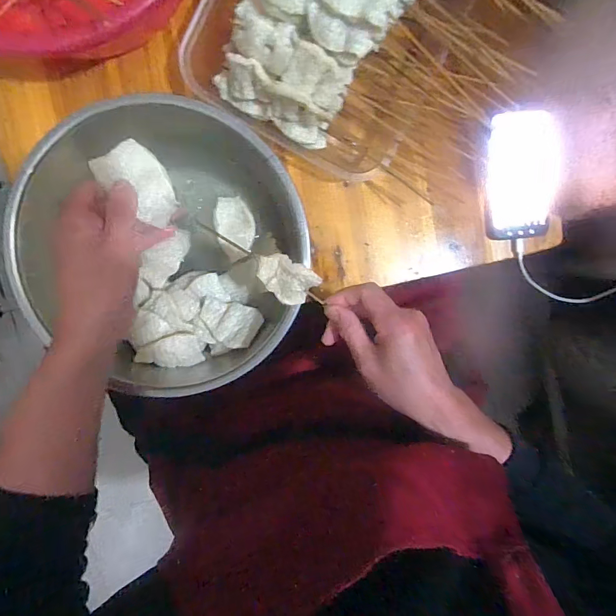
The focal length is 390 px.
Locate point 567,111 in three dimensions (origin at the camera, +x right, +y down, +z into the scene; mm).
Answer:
(313, -237, 475)

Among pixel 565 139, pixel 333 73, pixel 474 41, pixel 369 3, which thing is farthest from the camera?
pixel 565 139

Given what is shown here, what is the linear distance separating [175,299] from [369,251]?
0.257 metres

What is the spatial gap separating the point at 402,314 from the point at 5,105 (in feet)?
1.784

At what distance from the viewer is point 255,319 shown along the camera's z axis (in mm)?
477

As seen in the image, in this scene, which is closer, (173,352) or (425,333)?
(425,333)

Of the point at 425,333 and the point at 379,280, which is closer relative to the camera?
the point at 425,333

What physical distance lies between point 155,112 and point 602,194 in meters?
0.521

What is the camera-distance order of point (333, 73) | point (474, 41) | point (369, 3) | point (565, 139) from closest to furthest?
point (369, 3) → point (333, 73) → point (474, 41) → point (565, 139)

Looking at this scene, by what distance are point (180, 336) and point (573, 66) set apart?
0.548 metres

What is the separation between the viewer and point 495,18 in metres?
0.419

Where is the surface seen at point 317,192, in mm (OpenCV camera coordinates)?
(13, -151, 516)

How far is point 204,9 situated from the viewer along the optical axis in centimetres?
43.0

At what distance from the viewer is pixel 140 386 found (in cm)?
44.7

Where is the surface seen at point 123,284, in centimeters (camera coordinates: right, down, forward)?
(-16.9, -2.1, 36.2)

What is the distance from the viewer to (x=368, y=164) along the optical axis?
0.510 meters

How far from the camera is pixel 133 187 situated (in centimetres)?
36.7

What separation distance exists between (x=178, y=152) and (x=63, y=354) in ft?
0.858

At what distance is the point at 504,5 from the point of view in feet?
1.352

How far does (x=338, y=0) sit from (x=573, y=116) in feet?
1.044

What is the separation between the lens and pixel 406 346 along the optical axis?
341mm

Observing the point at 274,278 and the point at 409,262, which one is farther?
the point at 409,262

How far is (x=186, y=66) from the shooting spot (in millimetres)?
445
